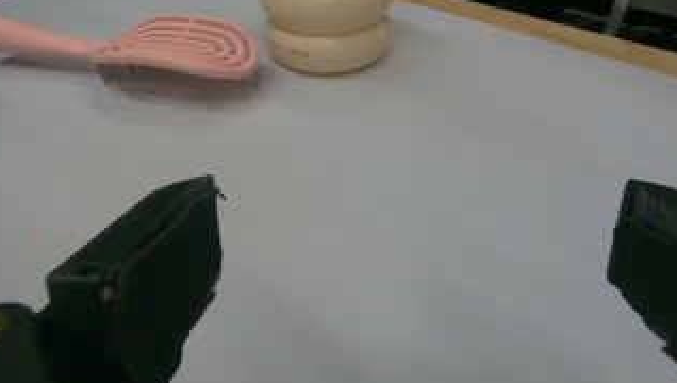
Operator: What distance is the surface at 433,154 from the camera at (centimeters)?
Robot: 27.9 cm.
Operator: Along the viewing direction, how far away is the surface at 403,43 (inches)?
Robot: 15.5 in.
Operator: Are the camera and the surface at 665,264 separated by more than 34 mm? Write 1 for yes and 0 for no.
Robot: 1
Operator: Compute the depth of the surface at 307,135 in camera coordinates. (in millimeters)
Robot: 298 mm.
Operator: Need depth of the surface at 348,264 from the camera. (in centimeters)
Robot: 22.0 cm.
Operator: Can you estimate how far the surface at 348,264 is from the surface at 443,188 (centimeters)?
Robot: 7.5 cm.
